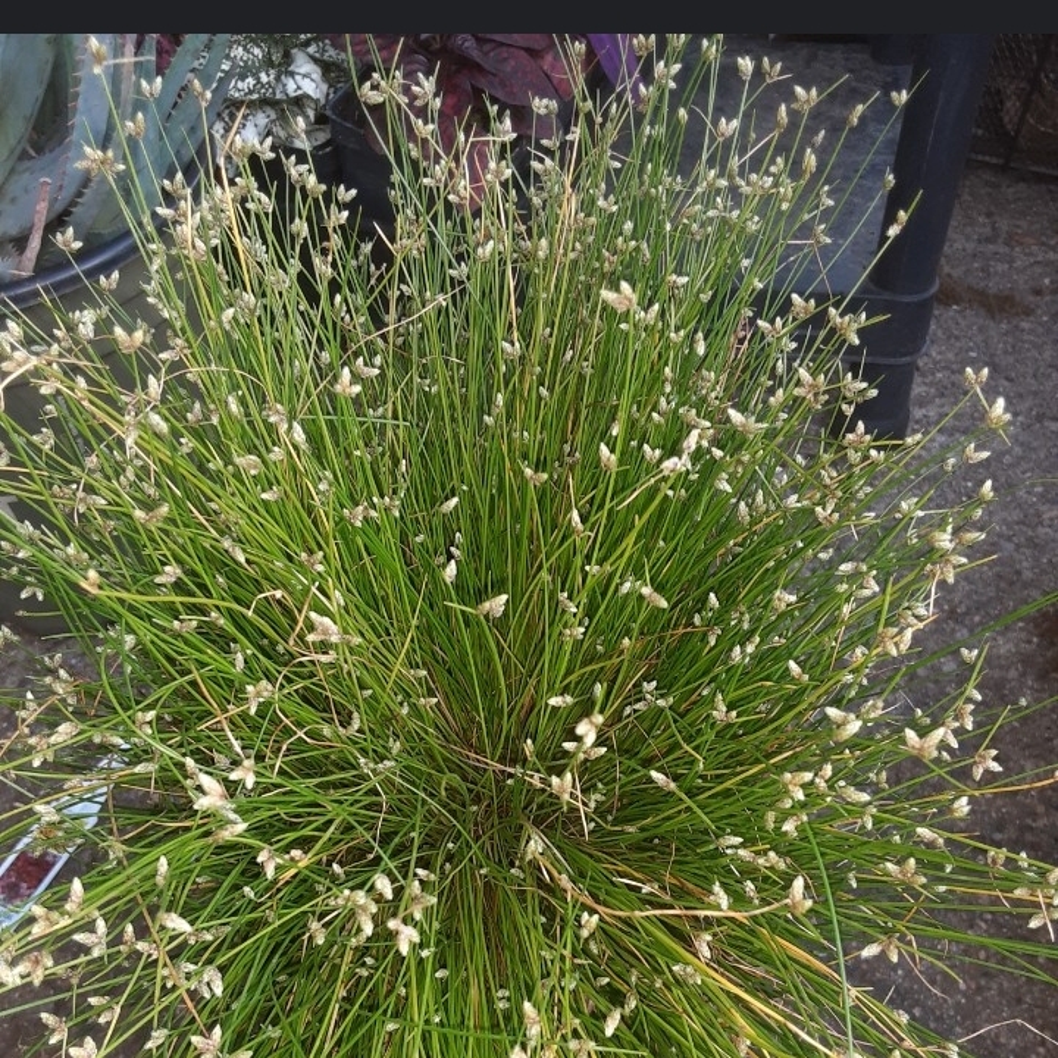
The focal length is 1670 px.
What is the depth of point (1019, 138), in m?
1.559
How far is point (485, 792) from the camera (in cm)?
84.0
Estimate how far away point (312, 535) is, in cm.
83.4
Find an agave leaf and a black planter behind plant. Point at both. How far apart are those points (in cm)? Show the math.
Agave leaf: pixel (159, 132), depth ~ 105.8 cm
Black planter behind plant: pixel (359, 160), depth ~ 123.8 cm
Gap in the image plane ~ 11.0 cm
Depth gap = 123.8 - 105.8 = 18.0 cm
Total distance = sqrt(gap in the image plane**2 + depth gap**2) = sqrt(11.0**2 + 18.0**2) = 21.1 cm
